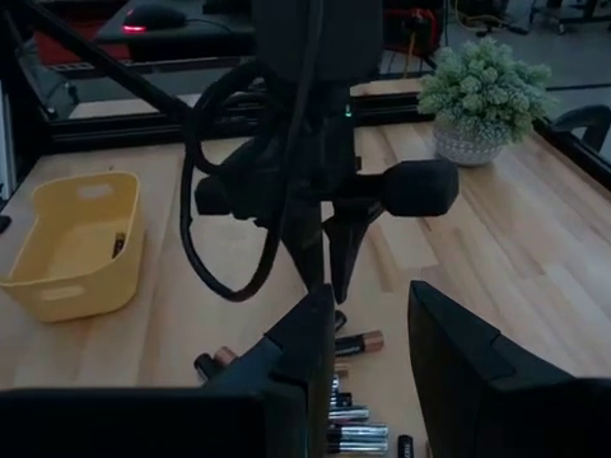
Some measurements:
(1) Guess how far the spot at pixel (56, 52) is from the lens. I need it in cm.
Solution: Approx. 227.5 centimeters.
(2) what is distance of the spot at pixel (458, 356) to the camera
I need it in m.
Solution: Approx. 0.068 meters.
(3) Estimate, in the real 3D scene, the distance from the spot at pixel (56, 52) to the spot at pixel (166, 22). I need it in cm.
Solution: Approx. 183.2 centimeters.
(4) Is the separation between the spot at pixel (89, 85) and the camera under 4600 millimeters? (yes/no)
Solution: Yes.
